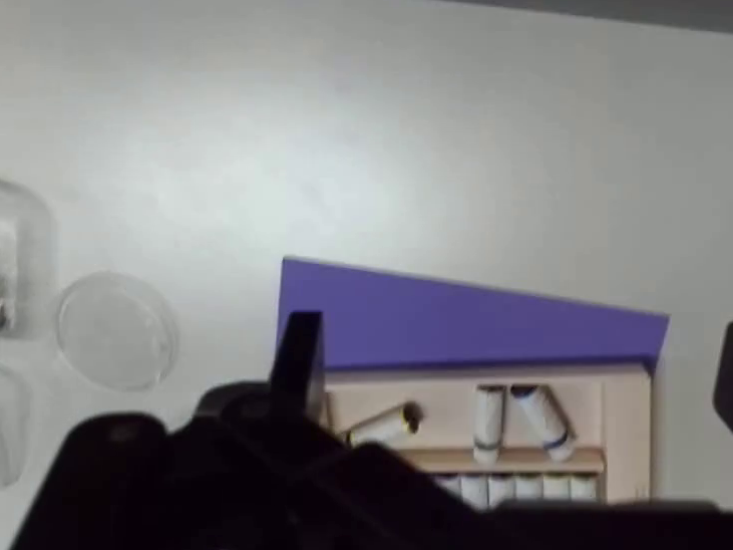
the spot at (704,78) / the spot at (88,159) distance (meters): 0.50
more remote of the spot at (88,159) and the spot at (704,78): spot at (88,159)
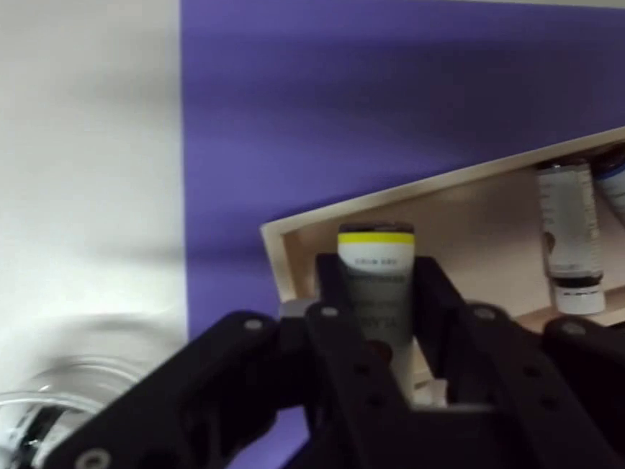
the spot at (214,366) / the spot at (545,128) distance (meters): 0.25
